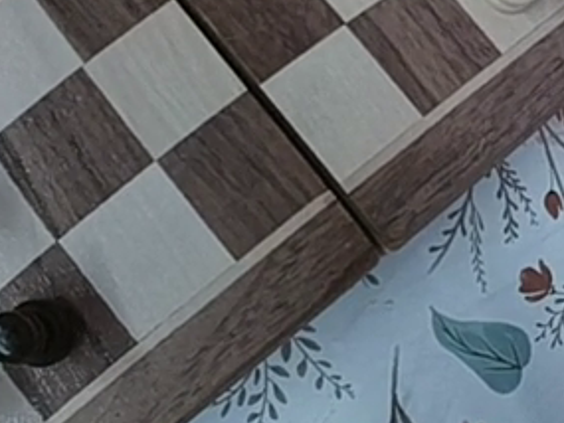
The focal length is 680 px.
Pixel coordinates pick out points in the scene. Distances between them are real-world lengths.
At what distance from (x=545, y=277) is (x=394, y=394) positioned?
0.057 metres

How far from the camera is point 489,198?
0.622 ft

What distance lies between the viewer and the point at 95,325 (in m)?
0.152

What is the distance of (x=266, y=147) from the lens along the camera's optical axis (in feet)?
0.524

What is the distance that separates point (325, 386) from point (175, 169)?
7.2 centimetres

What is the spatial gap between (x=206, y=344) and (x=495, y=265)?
0.087 meters

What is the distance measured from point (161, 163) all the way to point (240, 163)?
0.74 inches

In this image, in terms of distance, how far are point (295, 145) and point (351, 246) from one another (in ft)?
0.090

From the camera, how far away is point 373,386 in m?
0.180

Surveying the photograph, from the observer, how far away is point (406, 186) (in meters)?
0.161

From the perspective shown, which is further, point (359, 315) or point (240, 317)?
point (359, 315)

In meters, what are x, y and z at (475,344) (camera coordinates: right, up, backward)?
(0.055, -0.038, -0.184)

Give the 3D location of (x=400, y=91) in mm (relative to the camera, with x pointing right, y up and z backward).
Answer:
(29, 30, -164)

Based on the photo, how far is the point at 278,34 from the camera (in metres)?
0.164

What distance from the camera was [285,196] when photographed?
0.159 meters

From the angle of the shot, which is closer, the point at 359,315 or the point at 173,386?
the point at 173,386

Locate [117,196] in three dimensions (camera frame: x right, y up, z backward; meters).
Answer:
(-0.039, 0.004, -0.156)

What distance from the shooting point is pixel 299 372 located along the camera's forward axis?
7.05 inches

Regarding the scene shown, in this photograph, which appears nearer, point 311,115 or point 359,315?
point 311,115

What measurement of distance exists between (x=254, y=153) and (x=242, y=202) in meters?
0.012

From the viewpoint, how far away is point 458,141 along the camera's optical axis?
6.45 inches
